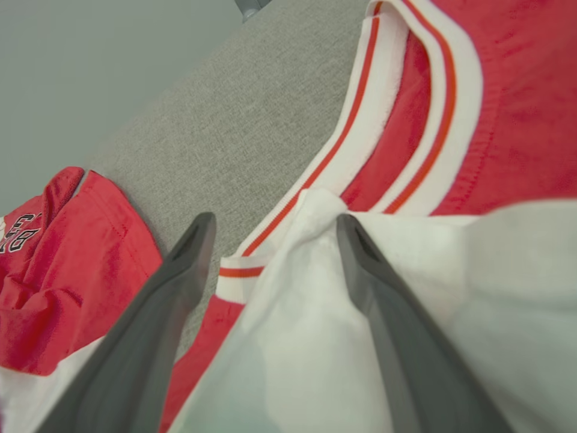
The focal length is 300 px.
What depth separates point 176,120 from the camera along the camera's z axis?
213mm

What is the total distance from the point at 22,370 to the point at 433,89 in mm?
244

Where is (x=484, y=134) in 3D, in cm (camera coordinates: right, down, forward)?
(6.5, -2.7, 10.0)

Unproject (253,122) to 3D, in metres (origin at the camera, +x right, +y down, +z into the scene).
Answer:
(-0.020, -0.055, 0.169)

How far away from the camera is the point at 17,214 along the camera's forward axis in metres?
0.27

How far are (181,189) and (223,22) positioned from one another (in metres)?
0.47

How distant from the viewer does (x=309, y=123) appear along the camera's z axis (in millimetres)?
150

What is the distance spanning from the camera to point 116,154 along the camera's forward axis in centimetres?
23.8

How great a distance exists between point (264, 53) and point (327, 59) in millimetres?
56

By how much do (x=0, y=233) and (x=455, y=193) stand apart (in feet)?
1.34

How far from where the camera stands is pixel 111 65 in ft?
1.54

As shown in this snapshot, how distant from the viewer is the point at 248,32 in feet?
0.75

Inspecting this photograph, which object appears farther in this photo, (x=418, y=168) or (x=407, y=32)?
(x=407, y=32)

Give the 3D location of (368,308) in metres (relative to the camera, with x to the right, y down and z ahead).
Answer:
(0.022, 0.025, 0.081)

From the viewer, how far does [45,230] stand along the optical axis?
223mm

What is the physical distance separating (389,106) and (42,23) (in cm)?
54.1

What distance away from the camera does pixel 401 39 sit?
0.14 metres

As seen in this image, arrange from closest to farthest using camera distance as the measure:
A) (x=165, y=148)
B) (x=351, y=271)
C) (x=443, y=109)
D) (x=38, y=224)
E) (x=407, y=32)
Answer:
(x=351, y=271) < (x=443, y=109) < (x=407, y=32) < (x=165, y=148) < (x=38, y=224)

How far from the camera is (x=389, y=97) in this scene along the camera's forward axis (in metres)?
0.13

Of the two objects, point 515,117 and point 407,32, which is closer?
point 515,117

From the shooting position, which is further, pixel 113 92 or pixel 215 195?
pixel 113 92

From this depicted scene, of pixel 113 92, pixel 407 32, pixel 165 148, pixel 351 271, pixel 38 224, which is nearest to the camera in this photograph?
pixel 351 271

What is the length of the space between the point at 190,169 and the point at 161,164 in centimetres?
3.2
